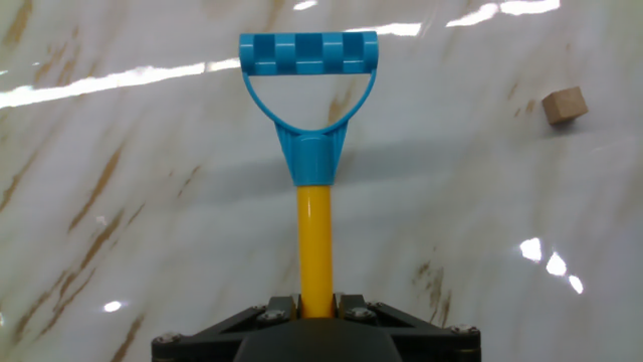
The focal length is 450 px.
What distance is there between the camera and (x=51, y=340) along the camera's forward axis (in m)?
0.325

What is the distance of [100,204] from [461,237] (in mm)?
266

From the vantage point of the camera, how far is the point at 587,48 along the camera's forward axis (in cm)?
34.2

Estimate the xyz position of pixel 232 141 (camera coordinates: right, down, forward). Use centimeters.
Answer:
(-7.0, -2.7, 34.3)

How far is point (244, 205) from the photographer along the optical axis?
1.098ft

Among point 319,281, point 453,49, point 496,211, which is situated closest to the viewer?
point 319,281

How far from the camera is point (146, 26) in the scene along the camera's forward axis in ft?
1.185

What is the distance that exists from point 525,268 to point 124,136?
310mm

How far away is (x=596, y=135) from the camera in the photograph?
0.331 m

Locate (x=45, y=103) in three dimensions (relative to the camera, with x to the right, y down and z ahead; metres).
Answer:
(-0.217, -0.057, 0.355)

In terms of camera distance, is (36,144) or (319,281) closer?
(319,281)

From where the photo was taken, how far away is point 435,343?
0.389 ft

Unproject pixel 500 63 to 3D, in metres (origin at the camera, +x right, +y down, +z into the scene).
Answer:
(0.133, -0.085, 0.343)

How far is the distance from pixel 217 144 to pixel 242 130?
22mm

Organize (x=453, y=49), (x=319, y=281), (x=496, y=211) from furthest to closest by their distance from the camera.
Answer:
(x=453, y=49), (x=496, y=211), (x=319, y=281)

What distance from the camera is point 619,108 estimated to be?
33.3cm

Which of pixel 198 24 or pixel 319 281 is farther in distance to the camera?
pixel 198 24

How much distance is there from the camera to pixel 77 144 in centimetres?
34.8

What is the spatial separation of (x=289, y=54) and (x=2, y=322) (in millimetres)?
312

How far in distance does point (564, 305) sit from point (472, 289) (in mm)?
62

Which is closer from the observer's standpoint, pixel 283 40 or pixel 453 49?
pixel 283 40

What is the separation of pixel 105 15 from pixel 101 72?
0.048 m

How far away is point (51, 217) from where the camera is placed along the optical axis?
340 mm
